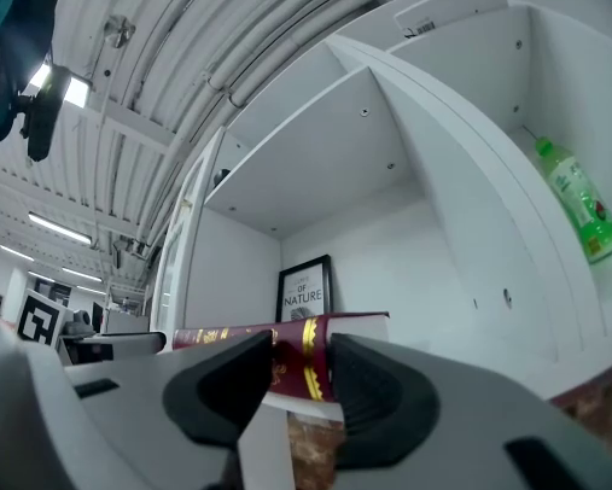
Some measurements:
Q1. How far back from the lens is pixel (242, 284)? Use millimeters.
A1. around 385 mm

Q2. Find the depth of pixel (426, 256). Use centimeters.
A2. around 28.3 cm

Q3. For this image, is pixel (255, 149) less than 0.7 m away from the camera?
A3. yes

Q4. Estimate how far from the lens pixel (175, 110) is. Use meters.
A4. around 1.166 m

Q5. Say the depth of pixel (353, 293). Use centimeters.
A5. around 34.7 cm

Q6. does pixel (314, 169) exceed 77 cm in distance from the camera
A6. no

